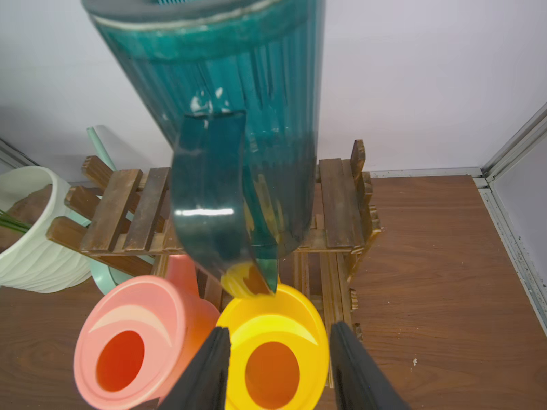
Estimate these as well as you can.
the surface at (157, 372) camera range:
0.18 m
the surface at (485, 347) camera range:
0.37 m
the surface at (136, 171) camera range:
0.28 m
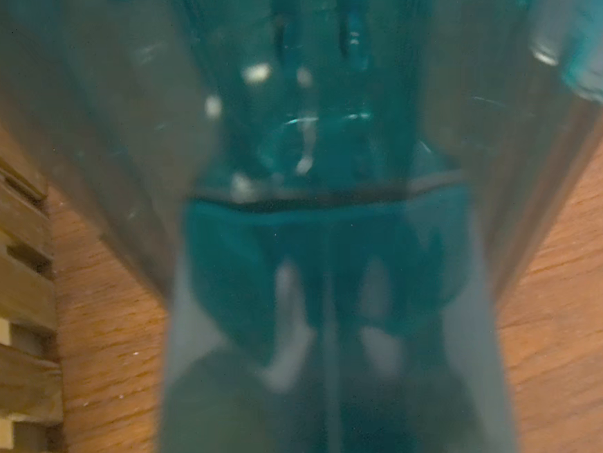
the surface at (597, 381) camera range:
0.18 m
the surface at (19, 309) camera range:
0.21 m
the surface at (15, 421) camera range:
0.19 m
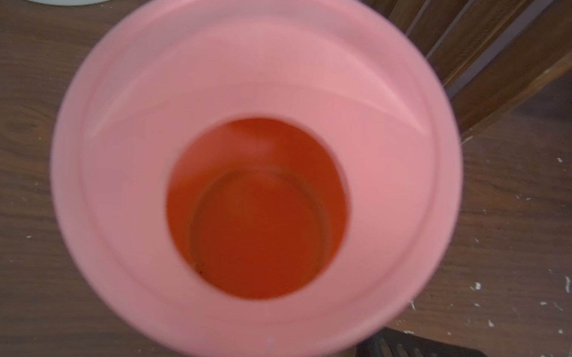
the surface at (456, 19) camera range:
0.16 m
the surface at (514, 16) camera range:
0.13 m
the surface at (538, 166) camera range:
0.30 m
